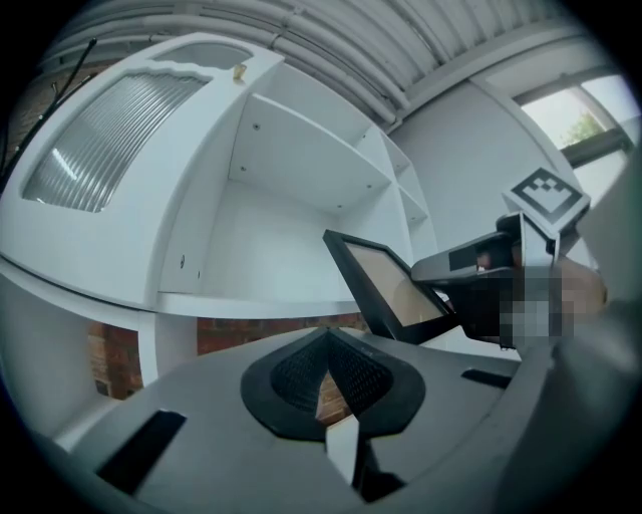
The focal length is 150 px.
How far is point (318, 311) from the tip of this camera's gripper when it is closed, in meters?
0.043

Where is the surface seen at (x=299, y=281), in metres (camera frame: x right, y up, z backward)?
(-0.065, -0.074, -0.424)

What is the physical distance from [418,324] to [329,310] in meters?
0.090

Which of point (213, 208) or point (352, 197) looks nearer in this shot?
point (213, 208)

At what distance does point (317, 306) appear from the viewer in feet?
0.499

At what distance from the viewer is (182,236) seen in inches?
5.15

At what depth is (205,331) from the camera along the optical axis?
296mm

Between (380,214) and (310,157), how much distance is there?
235 mm

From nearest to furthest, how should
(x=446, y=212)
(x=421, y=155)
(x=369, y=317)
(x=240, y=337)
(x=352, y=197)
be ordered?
(x=369, y=317) → (x=240, y=337) → (x=352, y=197) → (x=446, y=212) → (x=421, y=155)

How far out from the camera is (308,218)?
48.5cm

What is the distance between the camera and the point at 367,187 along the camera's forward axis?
0.405 metres

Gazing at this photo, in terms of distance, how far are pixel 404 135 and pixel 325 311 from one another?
5.014ft

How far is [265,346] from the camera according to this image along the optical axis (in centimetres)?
7.7

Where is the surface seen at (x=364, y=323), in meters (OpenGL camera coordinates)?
(0.181, -0.291, -0.601)

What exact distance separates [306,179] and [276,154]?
4.18 inches

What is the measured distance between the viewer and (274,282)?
0.383m

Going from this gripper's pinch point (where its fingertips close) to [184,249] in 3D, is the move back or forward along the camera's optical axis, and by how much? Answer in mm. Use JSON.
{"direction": "forward", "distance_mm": 23}

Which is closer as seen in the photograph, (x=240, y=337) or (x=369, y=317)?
(x=369, y=317)

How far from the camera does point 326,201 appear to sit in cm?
47.4

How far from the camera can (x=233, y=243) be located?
34.2 centimetres

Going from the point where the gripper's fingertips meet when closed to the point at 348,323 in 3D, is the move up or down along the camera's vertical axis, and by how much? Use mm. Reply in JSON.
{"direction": "down", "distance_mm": 210}

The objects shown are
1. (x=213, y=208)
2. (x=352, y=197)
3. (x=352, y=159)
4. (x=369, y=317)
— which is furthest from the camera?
(x=352, y=197)

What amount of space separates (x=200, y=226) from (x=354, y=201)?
422mm

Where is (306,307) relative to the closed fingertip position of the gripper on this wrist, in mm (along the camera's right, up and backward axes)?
(-24, 2, -35)

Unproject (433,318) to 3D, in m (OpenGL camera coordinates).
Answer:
(0.112, -0.063, -0.125)

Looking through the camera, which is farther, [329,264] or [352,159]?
[329,264]

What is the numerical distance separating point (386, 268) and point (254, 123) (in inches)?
13.33
